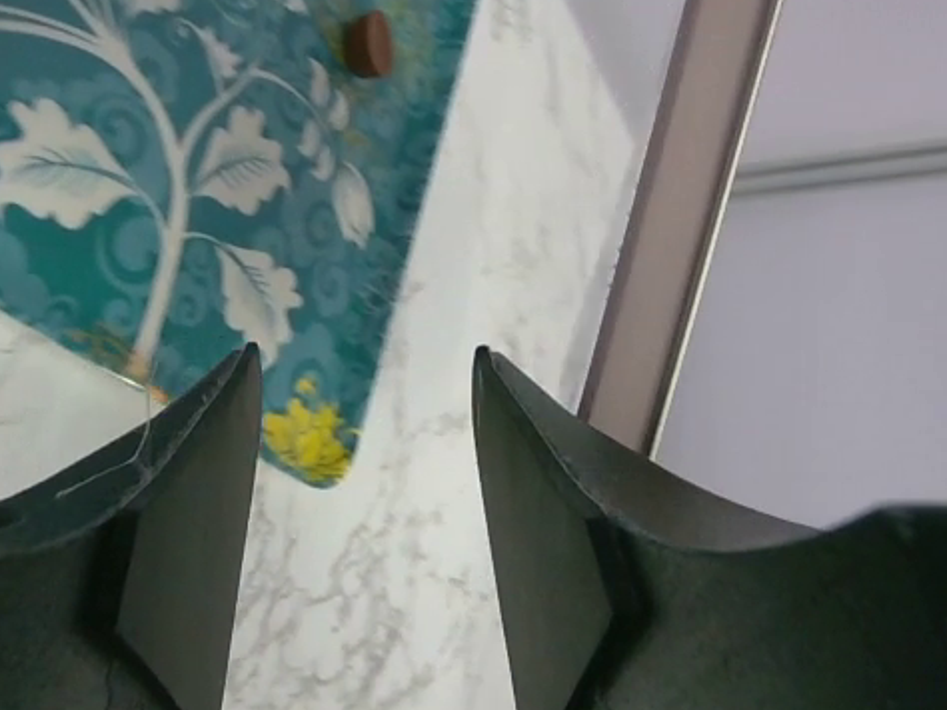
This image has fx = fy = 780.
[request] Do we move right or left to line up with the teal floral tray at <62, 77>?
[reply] left
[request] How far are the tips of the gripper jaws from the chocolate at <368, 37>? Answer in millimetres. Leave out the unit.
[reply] 274
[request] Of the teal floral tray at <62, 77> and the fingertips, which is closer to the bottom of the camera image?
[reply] the fingertips
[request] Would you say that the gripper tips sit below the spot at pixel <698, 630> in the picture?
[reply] no
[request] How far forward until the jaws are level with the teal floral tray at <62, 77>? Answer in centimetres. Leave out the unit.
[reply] 14.1
